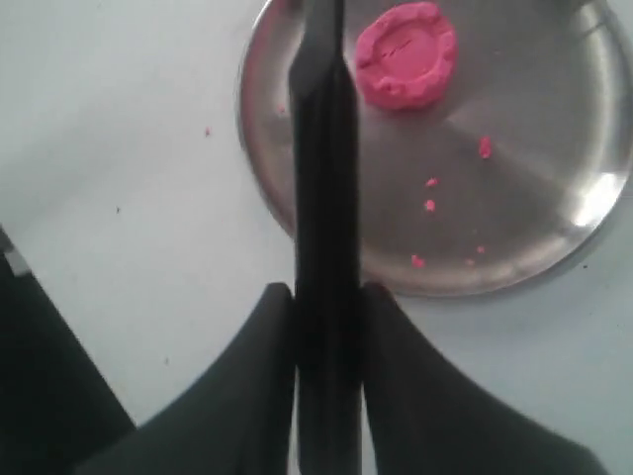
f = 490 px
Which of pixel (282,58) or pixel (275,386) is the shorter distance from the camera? pixel (275,386)
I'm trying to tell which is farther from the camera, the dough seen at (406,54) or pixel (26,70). pixel (26,70)
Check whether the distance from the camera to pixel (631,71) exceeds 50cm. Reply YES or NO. NO
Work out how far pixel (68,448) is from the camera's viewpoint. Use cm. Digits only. 31.6
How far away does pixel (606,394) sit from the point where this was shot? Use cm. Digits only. 30.0
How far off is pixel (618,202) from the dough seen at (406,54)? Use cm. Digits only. 16.7
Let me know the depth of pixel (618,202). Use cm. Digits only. 31.7
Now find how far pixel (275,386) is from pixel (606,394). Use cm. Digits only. 30.1
